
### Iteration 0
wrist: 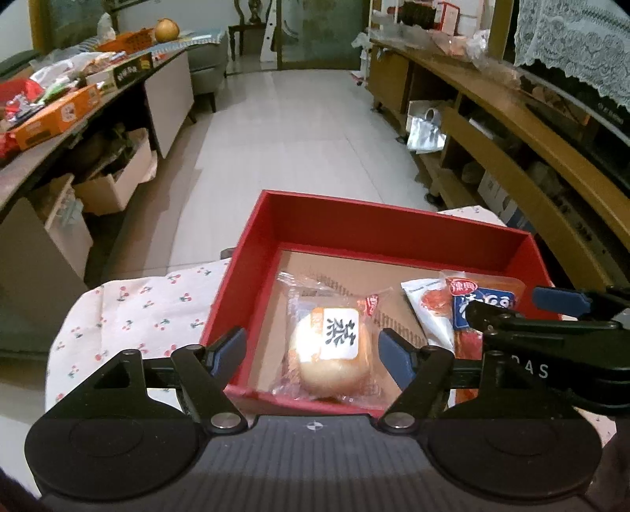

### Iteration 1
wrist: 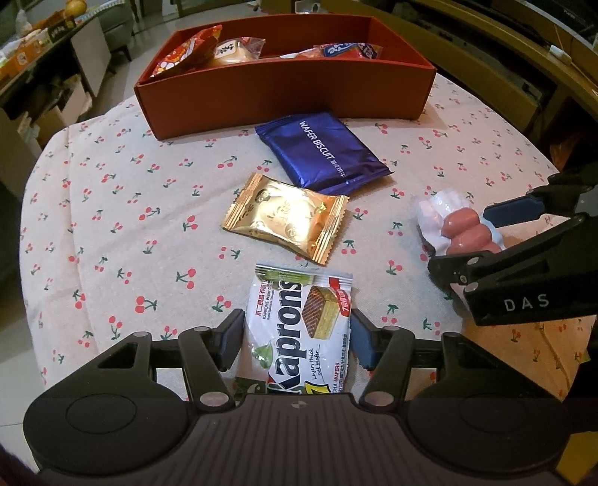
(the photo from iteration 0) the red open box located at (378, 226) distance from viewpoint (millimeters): 278
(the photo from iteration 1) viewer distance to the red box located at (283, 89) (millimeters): 218
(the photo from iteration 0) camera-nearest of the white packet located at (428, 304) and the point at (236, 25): white packet located at (428, 304)
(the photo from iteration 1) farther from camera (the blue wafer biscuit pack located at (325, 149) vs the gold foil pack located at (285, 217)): blue wafer biscuit pack
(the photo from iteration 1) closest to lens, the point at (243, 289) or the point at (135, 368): point at (135, 368)
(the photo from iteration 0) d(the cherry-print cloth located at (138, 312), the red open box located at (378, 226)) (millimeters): 250
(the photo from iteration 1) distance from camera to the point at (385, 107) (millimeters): 246
